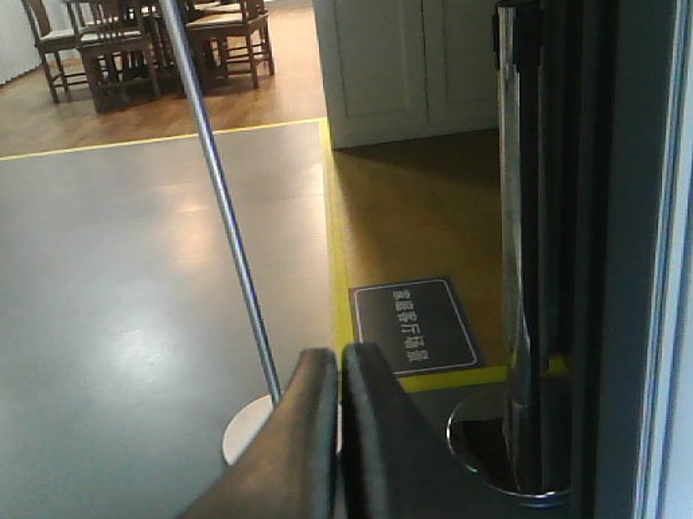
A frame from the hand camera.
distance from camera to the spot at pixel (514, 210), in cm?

112.2 cm

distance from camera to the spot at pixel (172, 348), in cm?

187.4 cm

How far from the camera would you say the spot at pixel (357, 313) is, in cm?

191.6 cm

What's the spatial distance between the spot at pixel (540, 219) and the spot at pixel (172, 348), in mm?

1143 mm

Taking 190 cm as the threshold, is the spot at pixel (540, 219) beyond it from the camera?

no

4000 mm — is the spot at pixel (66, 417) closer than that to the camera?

yes

